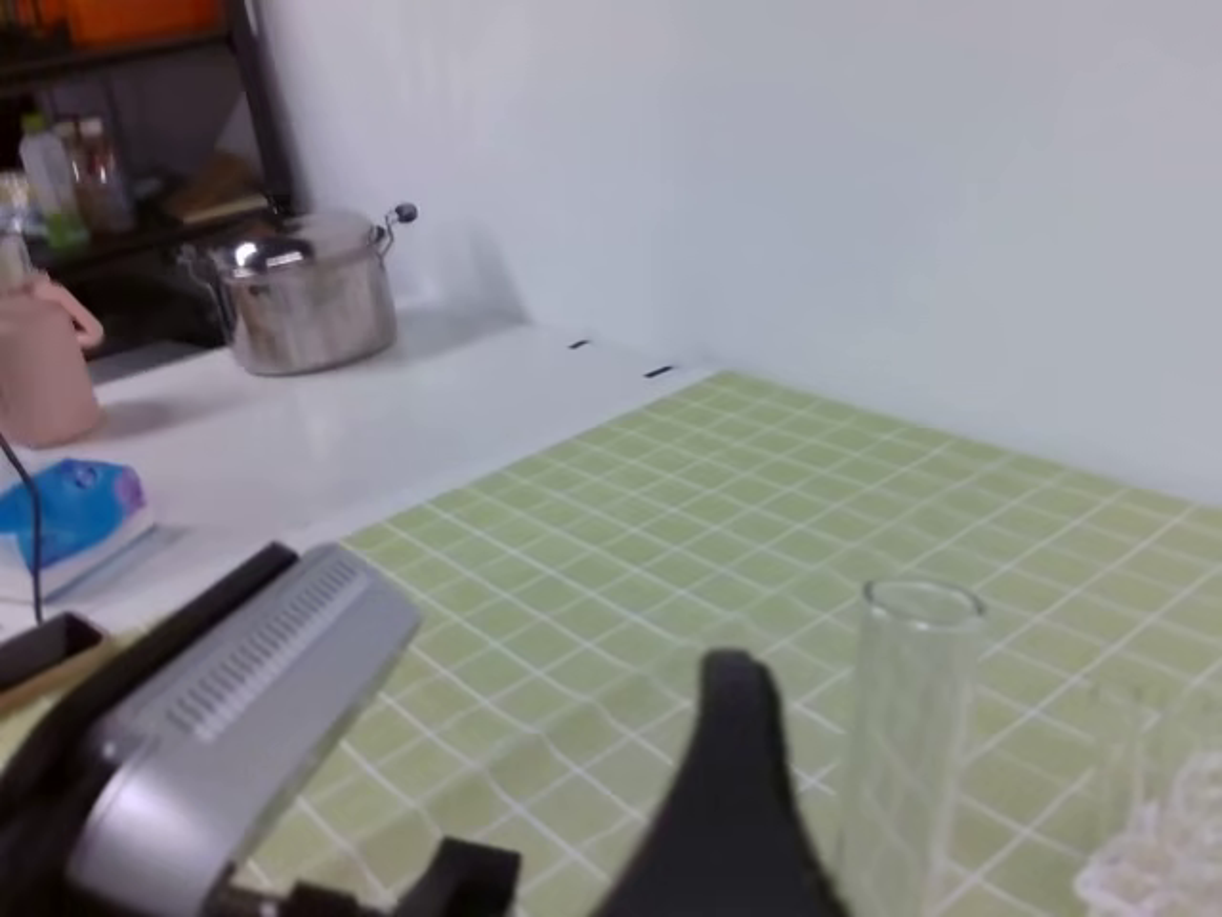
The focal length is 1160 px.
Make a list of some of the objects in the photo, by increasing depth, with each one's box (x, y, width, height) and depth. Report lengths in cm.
- white crumpled plastic: [1075, 753, 147, 164], 43.4 cm
- blue tissue pack: [0, 458, 153, 142], 94.7 cm
- pink bottle: [0, 273, 103, 176], 121.7 cm
- stainless steel pot: [185, 204, 231, 172], 133.4 cm
- clear plastic bottle: [19, 115, 71, 135], 180.5 cm
- clear plastic bottle: [53, 118, 31, 65], 185.4 cm
- clear plastic bottle: [76, 118, 60, 115], 187.9 cm

